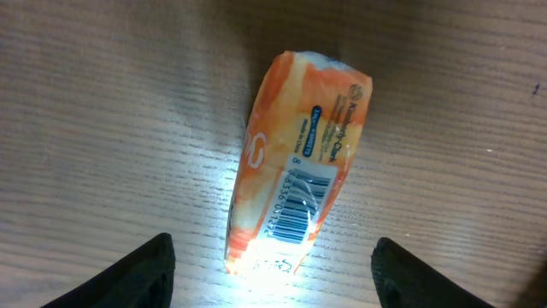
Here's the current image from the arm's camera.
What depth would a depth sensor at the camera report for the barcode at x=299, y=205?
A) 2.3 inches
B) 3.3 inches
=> B
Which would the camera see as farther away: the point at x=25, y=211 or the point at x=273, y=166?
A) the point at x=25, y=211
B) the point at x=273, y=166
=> A
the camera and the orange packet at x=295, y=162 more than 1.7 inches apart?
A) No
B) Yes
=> B
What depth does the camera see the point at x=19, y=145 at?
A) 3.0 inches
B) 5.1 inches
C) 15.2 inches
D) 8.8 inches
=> B
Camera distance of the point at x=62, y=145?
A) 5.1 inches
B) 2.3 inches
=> A
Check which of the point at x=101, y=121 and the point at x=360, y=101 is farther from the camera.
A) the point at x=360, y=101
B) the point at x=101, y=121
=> B
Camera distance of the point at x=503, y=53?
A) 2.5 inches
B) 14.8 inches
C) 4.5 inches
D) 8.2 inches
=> C
